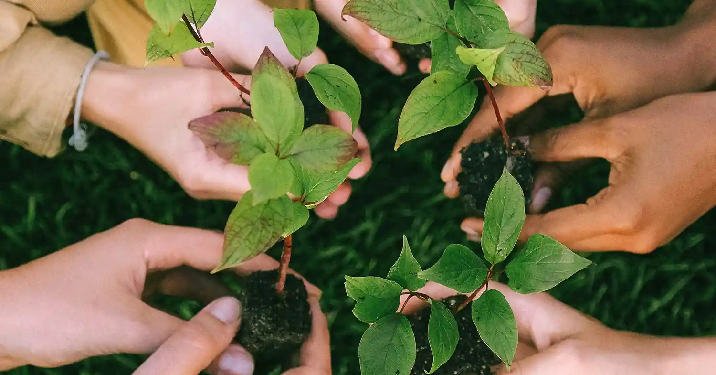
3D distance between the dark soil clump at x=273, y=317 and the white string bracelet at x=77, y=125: 180 mm.
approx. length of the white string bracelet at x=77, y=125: 63 mm.
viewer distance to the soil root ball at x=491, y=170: 357 mm.
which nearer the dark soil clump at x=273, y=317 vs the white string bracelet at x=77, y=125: The dark soil clump.
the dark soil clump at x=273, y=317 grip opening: 36 mm.
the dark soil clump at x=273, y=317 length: 51 mm.
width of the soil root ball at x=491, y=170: 44 mm.
